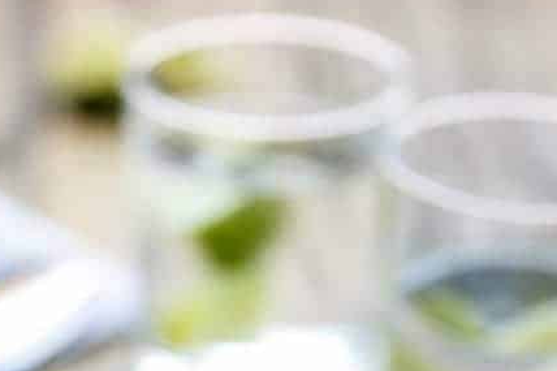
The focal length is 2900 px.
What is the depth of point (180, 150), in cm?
82.9
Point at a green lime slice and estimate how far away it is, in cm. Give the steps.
Pixel: (212, 310)
Endpoints: (156, 332), (266, 289)
Span in the image = sqrt((266 - 156)^2 + (332 - 289)^2) = 118 px
Real span: about 3.4 cm
Depth = focal length * real span / span in the image = 2900 * 3.4 / 118 = 83.6 cm
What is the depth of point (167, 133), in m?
0.83
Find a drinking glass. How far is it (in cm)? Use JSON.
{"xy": [262, 218], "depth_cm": 82.9}
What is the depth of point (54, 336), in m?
0.86
